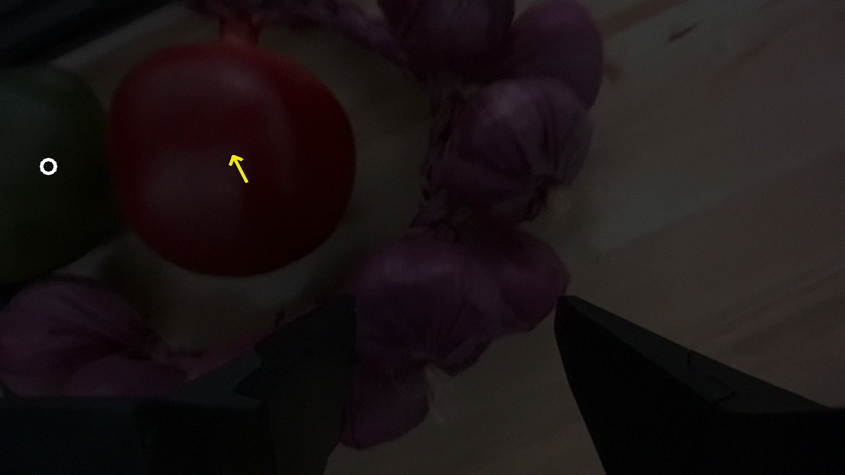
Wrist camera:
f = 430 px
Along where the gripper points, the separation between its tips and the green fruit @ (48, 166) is 4.9 cm.
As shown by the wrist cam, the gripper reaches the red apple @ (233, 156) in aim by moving up.
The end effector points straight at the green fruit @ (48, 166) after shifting 14.0 cm to the left and 3.0 cm up.
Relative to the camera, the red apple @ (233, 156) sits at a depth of 12.2 cm.
